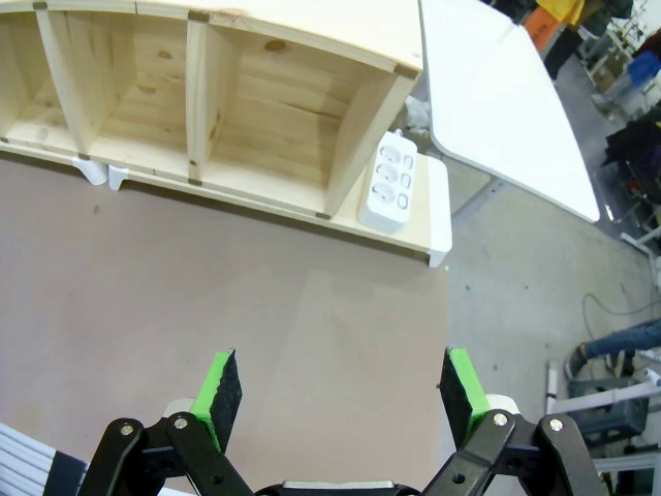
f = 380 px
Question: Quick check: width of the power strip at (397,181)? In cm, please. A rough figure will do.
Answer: 7

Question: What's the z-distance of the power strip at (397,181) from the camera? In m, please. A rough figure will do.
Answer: 0.57

